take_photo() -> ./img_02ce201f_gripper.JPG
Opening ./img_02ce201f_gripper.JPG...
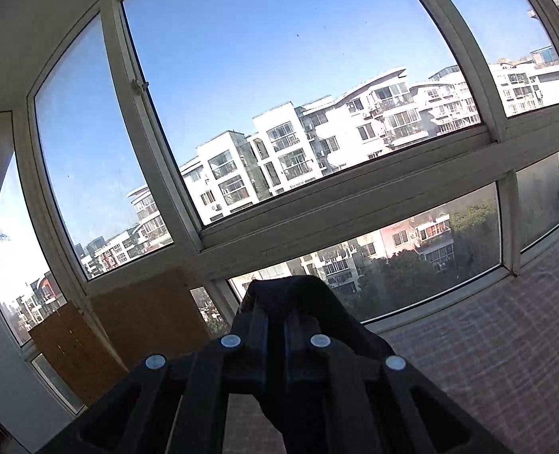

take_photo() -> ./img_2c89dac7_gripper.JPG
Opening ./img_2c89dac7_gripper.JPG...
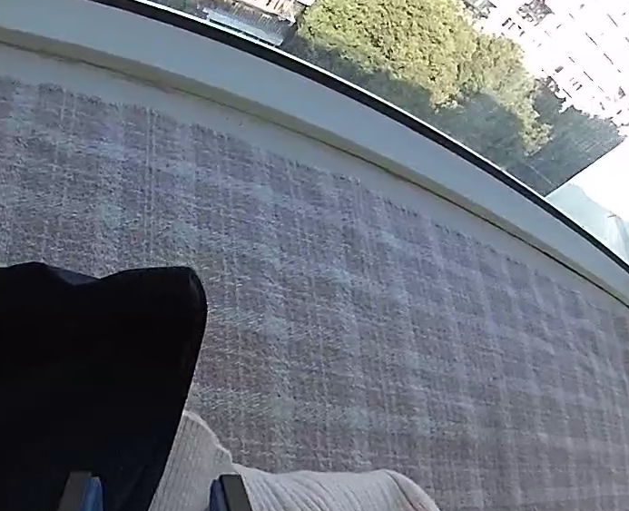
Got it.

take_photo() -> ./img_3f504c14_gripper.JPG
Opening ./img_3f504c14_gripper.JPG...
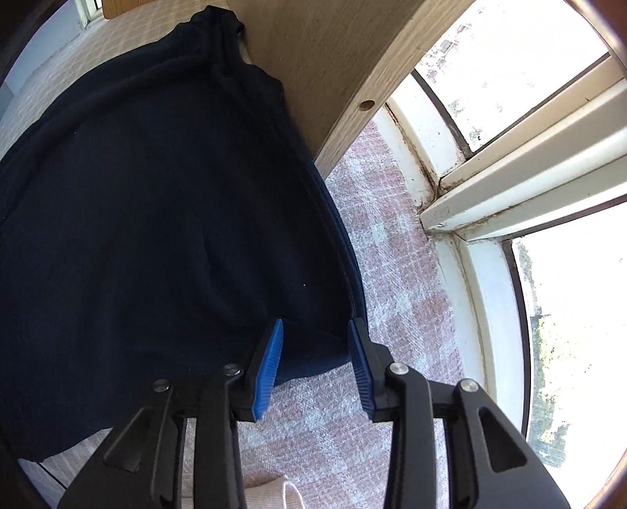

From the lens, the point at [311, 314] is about 152 mm away.
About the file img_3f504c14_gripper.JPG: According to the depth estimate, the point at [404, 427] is 50 mm from the camera.
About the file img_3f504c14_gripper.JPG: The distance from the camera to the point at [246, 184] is 160 mm.
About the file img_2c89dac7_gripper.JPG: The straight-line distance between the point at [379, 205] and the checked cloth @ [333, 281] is 92 mm.
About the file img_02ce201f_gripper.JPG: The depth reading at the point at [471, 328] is 444 mm.
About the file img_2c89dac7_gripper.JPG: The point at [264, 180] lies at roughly 323 mm from the camera.
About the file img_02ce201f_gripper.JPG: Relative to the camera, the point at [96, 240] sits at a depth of 726 mm.
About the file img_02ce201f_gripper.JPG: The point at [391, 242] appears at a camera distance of 589 mm.
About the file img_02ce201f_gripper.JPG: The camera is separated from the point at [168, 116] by 602 mm.
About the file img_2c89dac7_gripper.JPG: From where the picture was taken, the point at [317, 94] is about 406 mm away.
